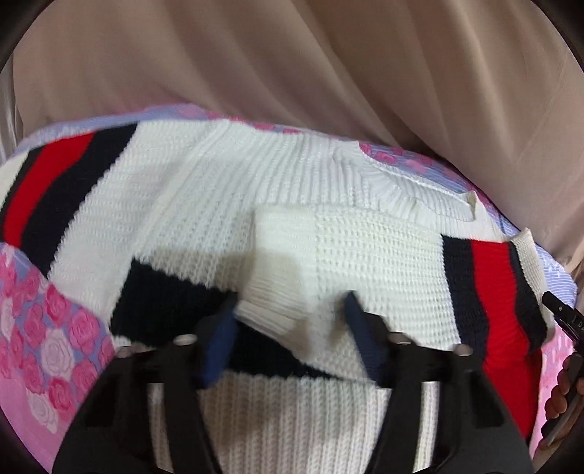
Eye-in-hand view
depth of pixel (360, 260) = 0.13 m
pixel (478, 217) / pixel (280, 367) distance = 0.28 m
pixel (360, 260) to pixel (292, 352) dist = 0.07 m
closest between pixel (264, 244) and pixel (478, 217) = pixel (264, 244)
